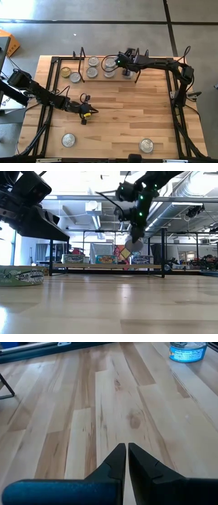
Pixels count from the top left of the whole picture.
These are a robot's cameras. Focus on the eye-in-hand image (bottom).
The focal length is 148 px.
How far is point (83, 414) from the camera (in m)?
0.28
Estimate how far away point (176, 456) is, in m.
0.19
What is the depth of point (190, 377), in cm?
30.9
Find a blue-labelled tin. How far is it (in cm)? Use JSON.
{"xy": [188, 350], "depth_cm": 33.7}
